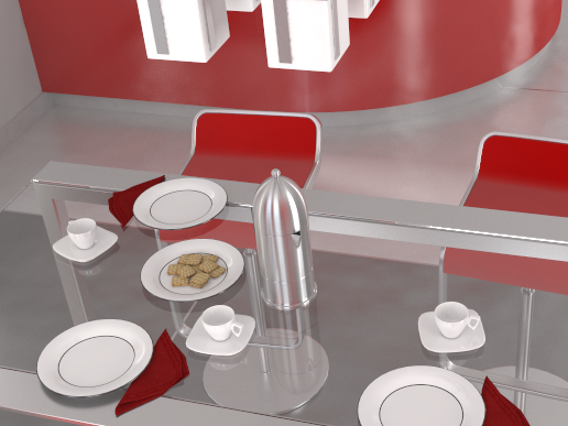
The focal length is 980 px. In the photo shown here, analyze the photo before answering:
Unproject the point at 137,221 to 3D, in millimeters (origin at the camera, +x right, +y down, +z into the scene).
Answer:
(-330, 21, 2215)

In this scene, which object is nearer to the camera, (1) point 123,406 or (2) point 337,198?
(1) point 123,406

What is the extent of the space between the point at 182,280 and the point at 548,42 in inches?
143

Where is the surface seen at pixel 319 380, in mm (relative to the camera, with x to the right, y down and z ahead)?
(64, 299, 1728)

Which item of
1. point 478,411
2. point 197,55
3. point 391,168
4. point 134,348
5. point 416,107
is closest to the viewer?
point 197,55

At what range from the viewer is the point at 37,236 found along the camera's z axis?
220 cm

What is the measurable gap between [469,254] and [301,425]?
572 millimetres

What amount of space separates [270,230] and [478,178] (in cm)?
108

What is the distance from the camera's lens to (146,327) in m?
1.90

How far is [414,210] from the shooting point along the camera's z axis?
2151 millimetres

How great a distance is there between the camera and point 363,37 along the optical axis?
14.1ft

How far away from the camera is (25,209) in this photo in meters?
2.30

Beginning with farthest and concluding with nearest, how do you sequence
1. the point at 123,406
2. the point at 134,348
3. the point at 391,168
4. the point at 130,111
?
1. the point at 130,111
2. the point at 391,168
3. the point at 134,348
4. the point at 123,406

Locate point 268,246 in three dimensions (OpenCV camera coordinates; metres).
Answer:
(-0.03, 0.06, 1.83)

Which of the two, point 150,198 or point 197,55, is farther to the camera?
point 150,198

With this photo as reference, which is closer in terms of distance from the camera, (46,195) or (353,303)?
(353,303)

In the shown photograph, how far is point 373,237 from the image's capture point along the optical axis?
2.08m

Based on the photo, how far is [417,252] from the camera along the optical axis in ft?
6.63

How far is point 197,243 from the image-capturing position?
2098 millimetres

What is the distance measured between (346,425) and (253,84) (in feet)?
10.0

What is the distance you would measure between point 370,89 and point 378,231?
2.43 meters

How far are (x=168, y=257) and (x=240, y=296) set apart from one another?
213 mm

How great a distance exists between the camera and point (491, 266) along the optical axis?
1.96 metres
